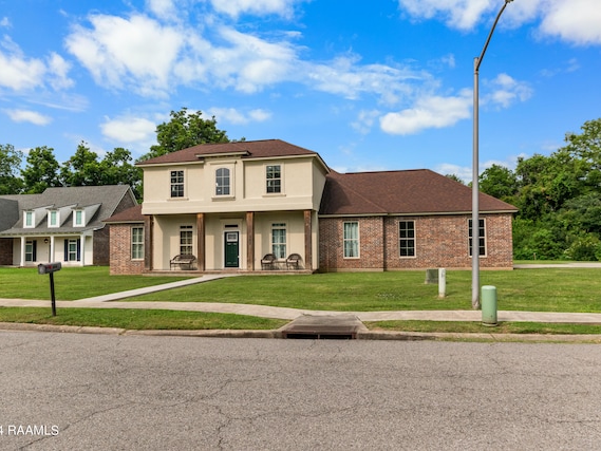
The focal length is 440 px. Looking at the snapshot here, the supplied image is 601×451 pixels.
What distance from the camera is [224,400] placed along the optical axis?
196 inches

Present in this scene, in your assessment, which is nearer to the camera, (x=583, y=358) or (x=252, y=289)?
(x=583, y=358)

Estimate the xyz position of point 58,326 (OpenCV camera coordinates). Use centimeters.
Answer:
(-548, 230, 999)

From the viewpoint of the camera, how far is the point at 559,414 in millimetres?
4488

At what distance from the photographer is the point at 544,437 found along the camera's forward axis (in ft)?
12.9

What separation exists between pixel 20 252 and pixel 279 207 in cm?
3183

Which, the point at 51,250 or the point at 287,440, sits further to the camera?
the point at 51,250

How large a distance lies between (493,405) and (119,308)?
9.98 meters

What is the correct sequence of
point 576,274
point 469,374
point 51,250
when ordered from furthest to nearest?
point 51,250, point 576,274, point 469,374

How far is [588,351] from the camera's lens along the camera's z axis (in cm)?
745

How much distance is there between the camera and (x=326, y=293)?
15369 millimetres

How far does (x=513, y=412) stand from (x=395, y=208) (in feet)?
70.5

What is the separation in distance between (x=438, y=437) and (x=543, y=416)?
133 cm

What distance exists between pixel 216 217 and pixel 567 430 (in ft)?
77.1

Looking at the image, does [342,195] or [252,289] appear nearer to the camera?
[252,289]

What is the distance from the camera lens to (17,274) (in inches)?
1133

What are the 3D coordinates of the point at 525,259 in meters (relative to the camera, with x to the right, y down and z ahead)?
(20.58, 3.10, 40.03)

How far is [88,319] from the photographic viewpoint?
34.4ft

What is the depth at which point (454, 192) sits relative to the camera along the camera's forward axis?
1036 inches

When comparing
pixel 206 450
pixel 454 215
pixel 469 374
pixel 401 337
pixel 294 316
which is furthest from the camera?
pixel 454 215

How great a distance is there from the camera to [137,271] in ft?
89.1

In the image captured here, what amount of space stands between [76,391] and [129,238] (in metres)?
23.6

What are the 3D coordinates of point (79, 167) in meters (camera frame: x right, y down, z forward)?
(-27.75, -7.30, 55.36)
